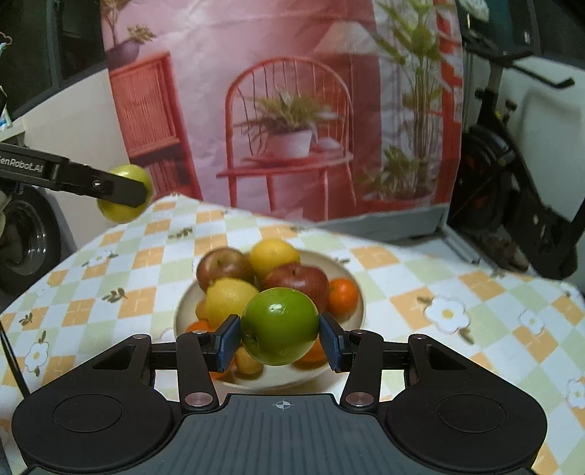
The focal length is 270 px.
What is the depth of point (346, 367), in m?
0.095
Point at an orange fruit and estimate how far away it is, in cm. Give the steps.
Pixel: (344, 294)
Endpoints: (342, 316), (344, 278)
Apparent size = √((344 − 342)² + (316 − 278)²) = 38 px
True size ≈ 3.8 cm
Distance = focal length × true size / apparent size = 270 × 3.8 / 38 = 27.0 cm
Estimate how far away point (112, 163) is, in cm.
100.3
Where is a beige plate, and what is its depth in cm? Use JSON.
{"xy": [275, 376], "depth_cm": 22.1}
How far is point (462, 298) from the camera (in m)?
0.270
